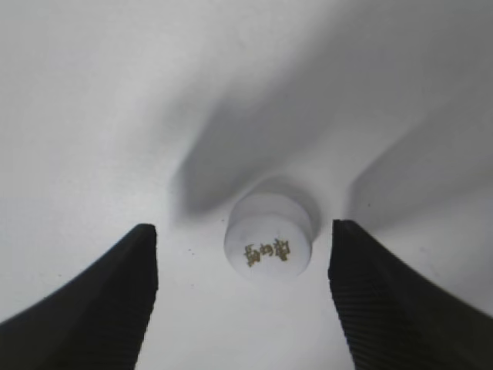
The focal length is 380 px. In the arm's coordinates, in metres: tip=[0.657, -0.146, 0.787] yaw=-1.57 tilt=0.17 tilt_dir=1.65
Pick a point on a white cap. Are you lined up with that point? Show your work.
White cap: pixel (269, 248)
Going straight down, the gripper lands at: (244, 250)
Error right in the image ≈ 0.009 m
Error up in the image ≈ 0.010 m
Image right, in the arm's axes = (cos(yaw), sin(yaw)) = (cos(-1.57), sin(-1.57)) = (0.001, -1.000)
Image up, in the arm's axes = (-sin(yaw), cos(yaw)) = (1.000, 0.001)
Move = error right × image right + error up × image up = 0.009 × (0.001, -1.000) + 0.010 × (1.000, 0.001) = (0.010, -0.009) m
Target = tip + move = (0.657, -0.146) + (0.010, -0.009) = (0.667, -0.155) m
Distance to move = √(0.010² + (-0.009)²) = 0.013 m
Lined up (within 0.02 m)? 0.013 < 0.02, so yes
